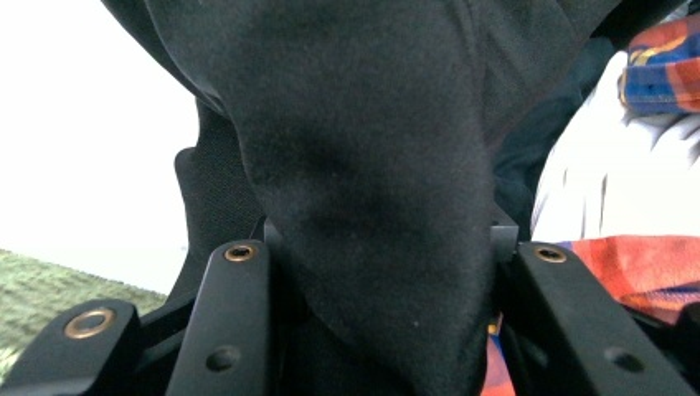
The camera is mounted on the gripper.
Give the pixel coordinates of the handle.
No handle in this image
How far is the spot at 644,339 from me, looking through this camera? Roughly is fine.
2 inches
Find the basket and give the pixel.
Basket not visible
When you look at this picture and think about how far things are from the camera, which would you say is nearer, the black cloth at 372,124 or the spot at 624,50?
The black cloth at 372,124
